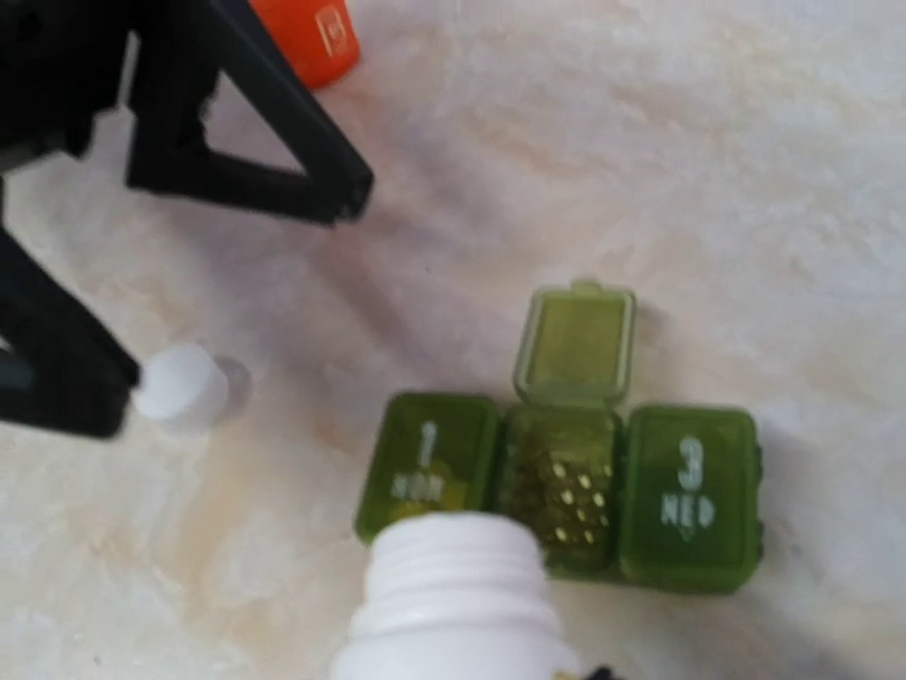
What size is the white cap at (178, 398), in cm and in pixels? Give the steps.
True size ~ 2.7 cm
Endpoints: (164, 425), (204, 350)
Apparent size = sqrt((204 - 164)**2 + (425 - 350)**2) = 85 px
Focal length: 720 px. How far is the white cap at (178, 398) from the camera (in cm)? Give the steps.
Depth = focal length * true size / apparent size = 720 * 2.7 / 85 = 22.9 cm
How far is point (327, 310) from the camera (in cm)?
23.9
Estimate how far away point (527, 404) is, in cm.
17.4
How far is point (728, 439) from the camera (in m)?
0.15
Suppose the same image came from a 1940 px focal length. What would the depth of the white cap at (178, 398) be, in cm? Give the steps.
Depth = focal length * true size / apparent size = 1940 * 2.7 / 85 = 61.6 cm
